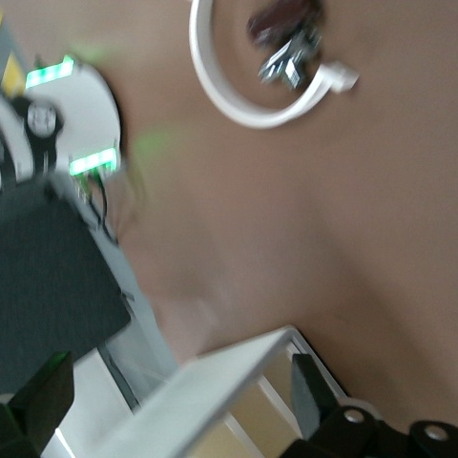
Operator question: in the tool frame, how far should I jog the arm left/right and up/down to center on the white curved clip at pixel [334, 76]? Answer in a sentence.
The sideways and vertical offset from the gripper's axis to the white curved clip at pixel [334, 76] is 11.5 cm right and 17.7 cm up.
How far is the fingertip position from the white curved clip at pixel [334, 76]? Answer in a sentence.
The Euclidean distance from the gripper fingertips to the white curved clip at pixel [334, 76] is 25.9 cm.
